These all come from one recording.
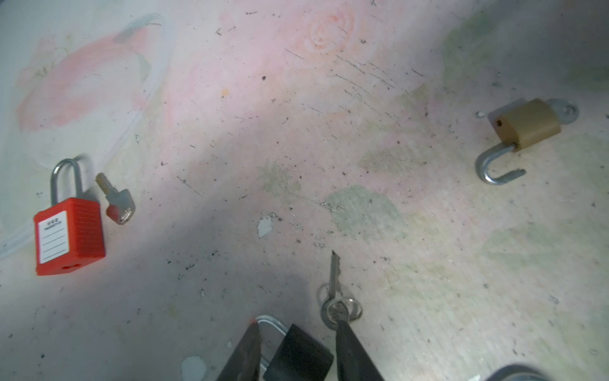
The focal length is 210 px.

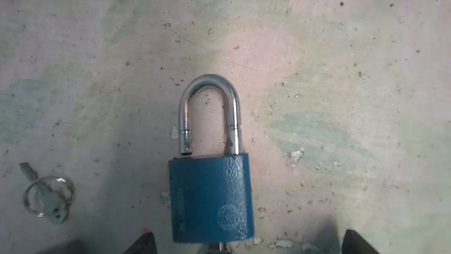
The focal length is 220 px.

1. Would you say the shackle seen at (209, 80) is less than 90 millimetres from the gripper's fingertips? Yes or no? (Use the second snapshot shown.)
yes
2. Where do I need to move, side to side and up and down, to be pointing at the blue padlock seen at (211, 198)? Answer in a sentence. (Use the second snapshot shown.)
Correction is 15 millimetres left and 14 millimetres up.
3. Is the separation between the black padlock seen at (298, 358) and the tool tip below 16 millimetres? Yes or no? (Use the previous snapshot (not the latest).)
no
